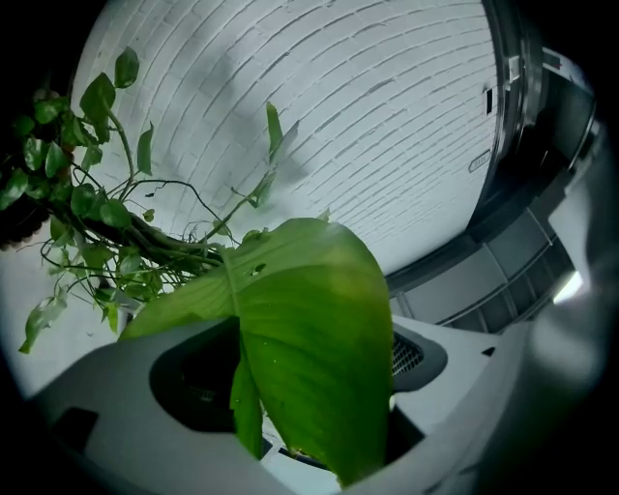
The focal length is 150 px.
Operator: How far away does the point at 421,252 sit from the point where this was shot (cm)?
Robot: 173.2
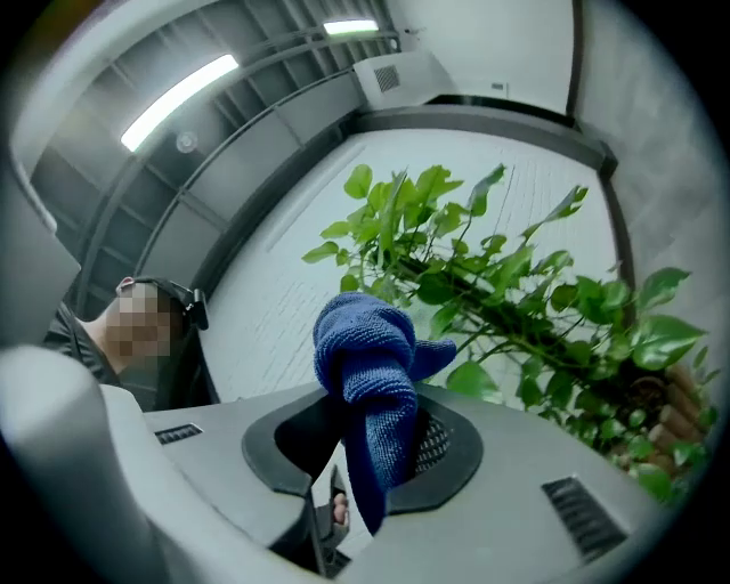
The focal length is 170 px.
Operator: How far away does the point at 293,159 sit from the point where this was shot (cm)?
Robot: 173.0
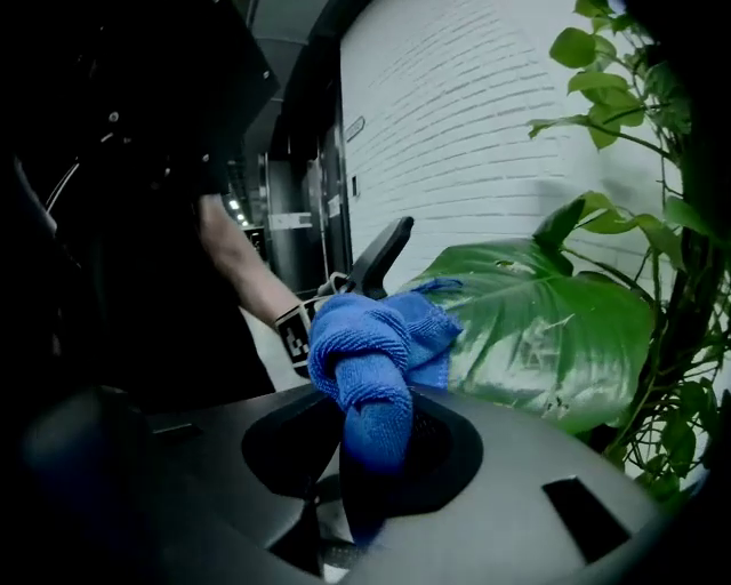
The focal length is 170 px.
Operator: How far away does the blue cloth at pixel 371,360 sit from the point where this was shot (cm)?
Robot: 7.2
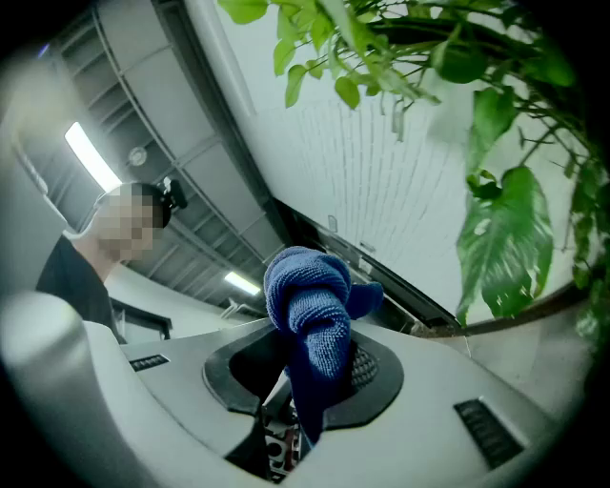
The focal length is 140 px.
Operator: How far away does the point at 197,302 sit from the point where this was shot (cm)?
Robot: 256.8
